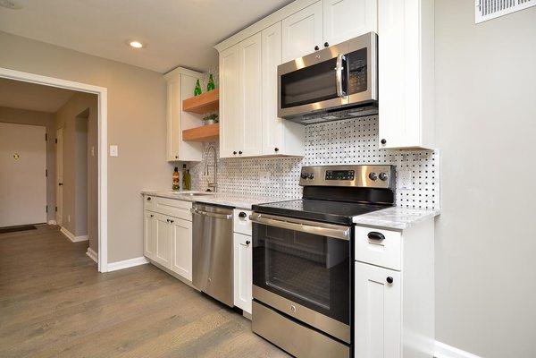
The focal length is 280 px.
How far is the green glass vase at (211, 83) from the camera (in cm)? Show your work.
Edges: (211, 73), (211, 90)
True size ≈ 19.8 cm
Size in the image = 90 - 73 = 17 px
Depth = focal length * true size / size in the image = 280 * 19.8 / 17 = 326.1 cm
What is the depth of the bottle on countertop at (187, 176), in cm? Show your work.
Edges: (186, 164), (186, 190)
True size ≈ 35.6 cm
Size in the image = 190 - 164 = 26 px
Depth = focal length * true size / size in the image = 280 * 35.6 / 26 = 383.4 cm
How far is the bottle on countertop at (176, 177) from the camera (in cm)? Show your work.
Edges: (176, 166), (176, 190)
True size ≈ 32.0 cm
Size in the image = 190 - 166 = 24 px
Depth = focal length * true size / size in the image = 280 * 32.0 / 24 = 373.3 cm
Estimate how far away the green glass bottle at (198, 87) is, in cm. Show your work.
Edges: (196, 79), (198, 95)
True size ≈ 19.3 cm
Size in the image = sqrt((198 - 196)^2 + (95 - 79)^2) = 16 px
Depth = focal length * true size / size in the image = 280 * 19.3 / 16 = 337.8 cm
